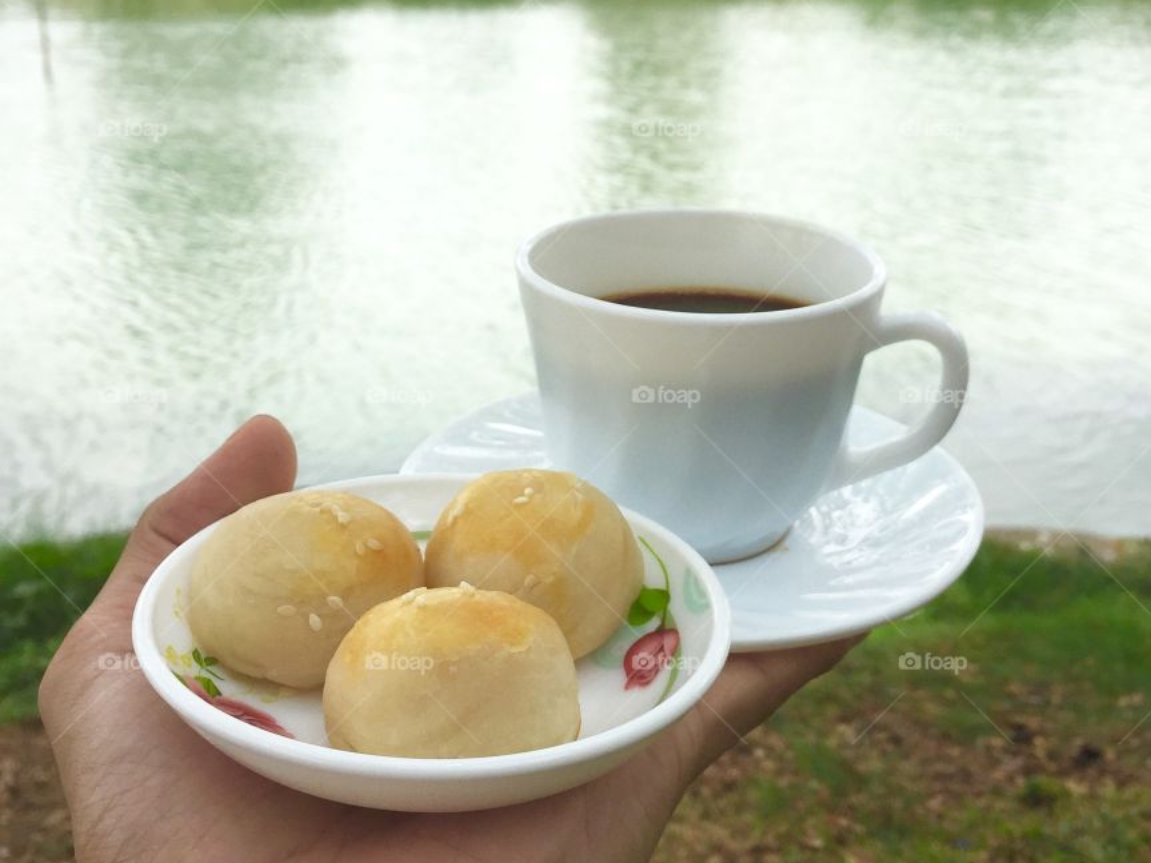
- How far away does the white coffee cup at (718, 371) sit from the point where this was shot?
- 438mm.
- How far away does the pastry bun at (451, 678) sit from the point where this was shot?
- 378mm.
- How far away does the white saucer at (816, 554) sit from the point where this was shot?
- 469mm.
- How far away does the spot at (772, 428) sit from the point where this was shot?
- 449mm.
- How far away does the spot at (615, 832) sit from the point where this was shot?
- 418mm.
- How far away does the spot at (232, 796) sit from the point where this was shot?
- 408mm.
